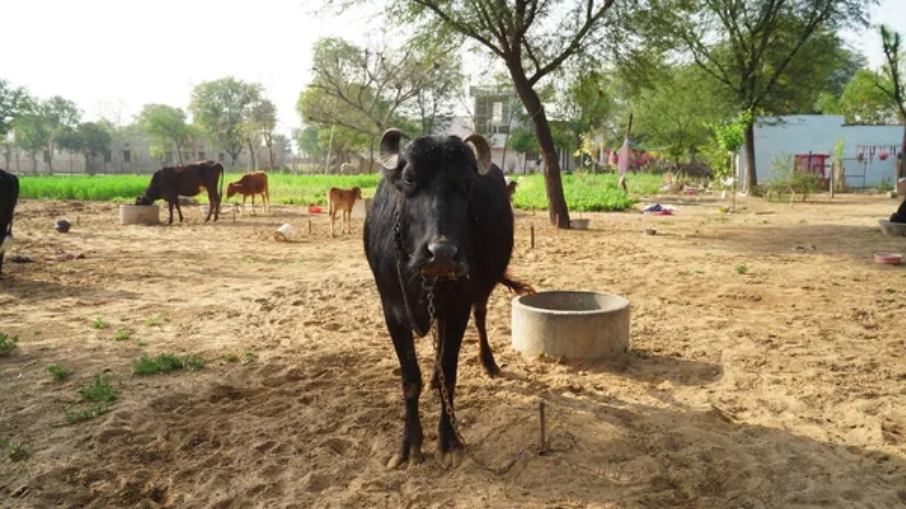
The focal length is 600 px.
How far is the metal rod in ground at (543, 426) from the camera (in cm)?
356.4
